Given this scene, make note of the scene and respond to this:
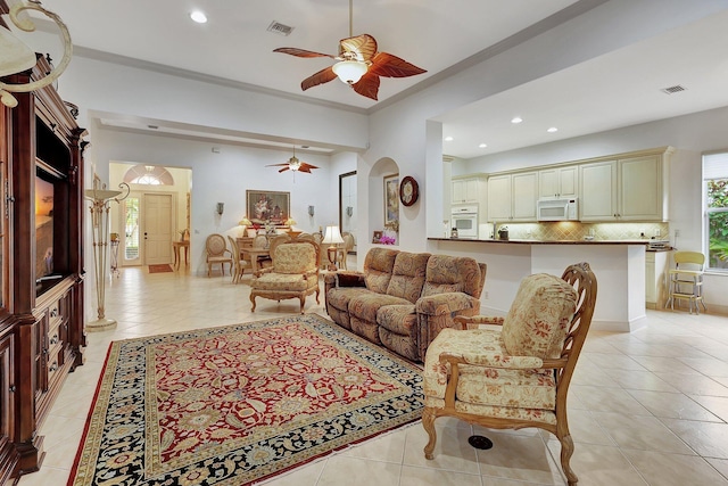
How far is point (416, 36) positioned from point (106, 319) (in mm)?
4998

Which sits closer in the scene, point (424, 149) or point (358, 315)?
point (358, 315)

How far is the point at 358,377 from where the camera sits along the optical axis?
284cm

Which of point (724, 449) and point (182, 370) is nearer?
point (724, 449)

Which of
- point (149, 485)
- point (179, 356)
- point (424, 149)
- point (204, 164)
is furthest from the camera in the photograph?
point (204, 164)

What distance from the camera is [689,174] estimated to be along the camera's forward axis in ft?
17.9

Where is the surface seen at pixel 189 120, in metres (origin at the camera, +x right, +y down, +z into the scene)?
(-2.46, -1.73, 5.01)

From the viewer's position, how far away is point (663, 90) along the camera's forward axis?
14.5ft

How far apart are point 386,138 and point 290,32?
263 cm

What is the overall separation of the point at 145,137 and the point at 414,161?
20.7ft

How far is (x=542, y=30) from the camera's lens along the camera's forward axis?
379 centimetres

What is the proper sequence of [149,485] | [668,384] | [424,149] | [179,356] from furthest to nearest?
[424,149], [179,356], [668,384], [149,485]

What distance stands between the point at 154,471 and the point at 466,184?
313 inches

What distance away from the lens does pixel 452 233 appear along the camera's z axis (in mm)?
6602

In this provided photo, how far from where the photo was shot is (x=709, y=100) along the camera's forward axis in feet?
15.8

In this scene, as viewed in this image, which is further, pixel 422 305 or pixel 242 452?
pixel 422 305

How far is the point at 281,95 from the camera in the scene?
5.66 metres

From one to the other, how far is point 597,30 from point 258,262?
698 cm

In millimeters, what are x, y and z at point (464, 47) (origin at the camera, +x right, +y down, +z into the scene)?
(1203, -2338, 4258)

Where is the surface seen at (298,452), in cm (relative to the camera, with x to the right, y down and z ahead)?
(-35, 113, 192)

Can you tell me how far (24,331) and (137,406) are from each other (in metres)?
0.89

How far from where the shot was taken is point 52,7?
3.52m

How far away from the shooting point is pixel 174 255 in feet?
36.4
